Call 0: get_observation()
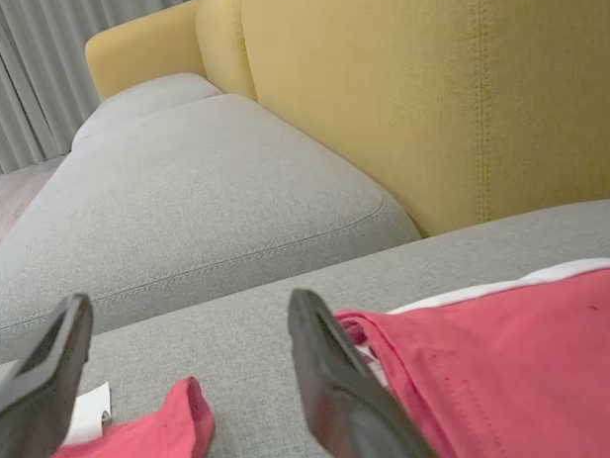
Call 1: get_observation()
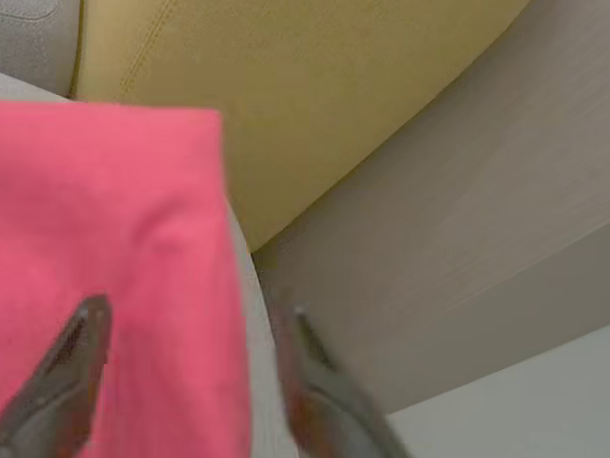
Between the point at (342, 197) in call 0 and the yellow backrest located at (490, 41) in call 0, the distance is 190 millimeters.
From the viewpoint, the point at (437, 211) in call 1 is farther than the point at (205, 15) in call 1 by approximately 162 millimeters.
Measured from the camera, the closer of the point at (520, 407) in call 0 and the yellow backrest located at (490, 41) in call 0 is the point at (520, 407) in call 0.
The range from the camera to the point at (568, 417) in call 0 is 160 millimeters.
